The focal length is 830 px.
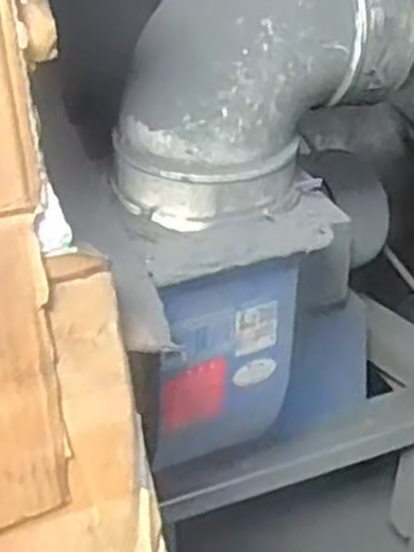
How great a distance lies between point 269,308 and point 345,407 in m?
0.373

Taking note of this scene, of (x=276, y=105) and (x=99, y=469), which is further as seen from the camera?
(x=276, y=105)

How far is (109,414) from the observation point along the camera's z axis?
0.503 m

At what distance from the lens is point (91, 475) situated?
500 millimetres

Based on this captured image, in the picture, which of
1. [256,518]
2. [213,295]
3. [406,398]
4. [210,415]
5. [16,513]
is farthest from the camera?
[256,518]

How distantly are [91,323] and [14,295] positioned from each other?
54 millimetres

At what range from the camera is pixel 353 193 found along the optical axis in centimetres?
102.2

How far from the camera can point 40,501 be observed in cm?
48.4

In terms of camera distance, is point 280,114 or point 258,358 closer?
point 280,114

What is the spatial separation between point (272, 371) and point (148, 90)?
302 millimetres

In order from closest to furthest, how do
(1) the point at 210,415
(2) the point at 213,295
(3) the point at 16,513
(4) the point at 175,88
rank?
(3) the point at 16,513 → (4) the point at 175,88 → (2) the point at 213,295 → (1) the point at 210,415

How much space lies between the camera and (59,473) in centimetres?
48.9

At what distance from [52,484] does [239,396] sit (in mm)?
353

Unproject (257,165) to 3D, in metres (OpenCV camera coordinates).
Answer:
(0.042, -0.091, 0.682)

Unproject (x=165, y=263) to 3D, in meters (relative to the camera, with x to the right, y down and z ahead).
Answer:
(-0.034, -0.011, 0.681)

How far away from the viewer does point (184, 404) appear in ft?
2.550

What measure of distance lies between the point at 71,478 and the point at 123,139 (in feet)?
1.039

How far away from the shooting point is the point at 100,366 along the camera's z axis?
49.9 cm

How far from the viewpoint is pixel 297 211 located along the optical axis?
73.9 cm

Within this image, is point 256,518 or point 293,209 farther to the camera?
point 256,518

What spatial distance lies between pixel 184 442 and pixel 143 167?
28.9cm

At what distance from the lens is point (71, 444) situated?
49.4 centimetres

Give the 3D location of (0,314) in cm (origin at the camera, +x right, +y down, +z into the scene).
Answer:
(-11.6, 2.1, 46.1)
